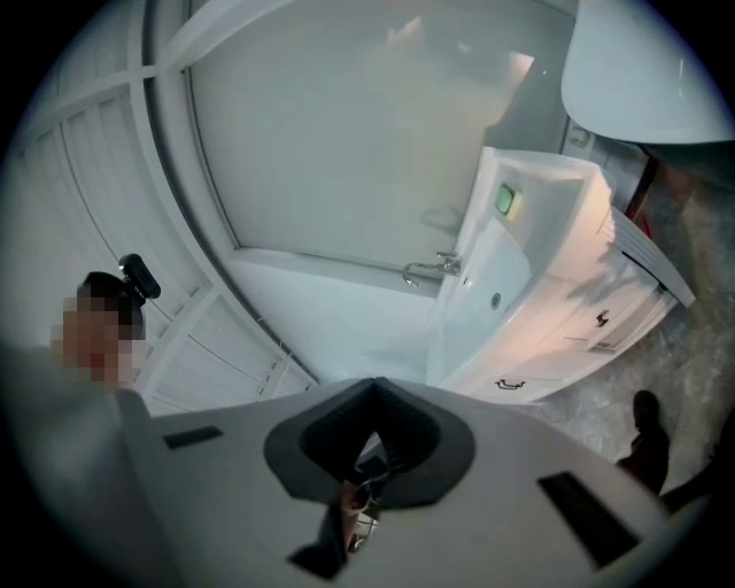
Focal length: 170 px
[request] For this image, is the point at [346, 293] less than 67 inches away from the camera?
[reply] yes
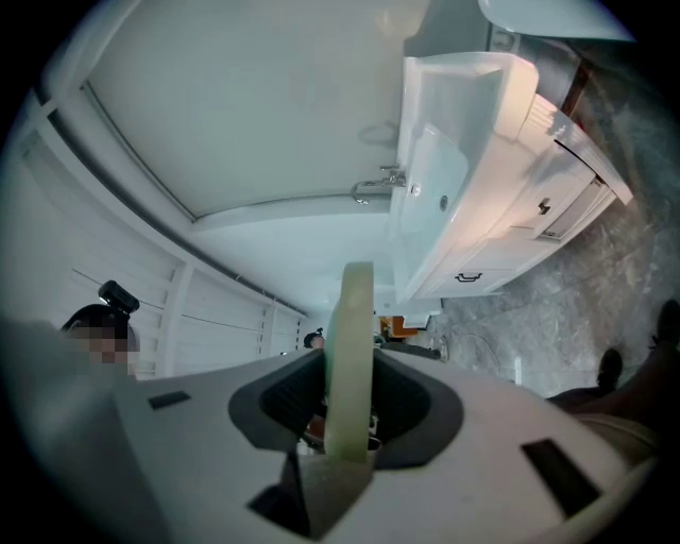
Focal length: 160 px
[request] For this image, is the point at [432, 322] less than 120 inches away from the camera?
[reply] yes
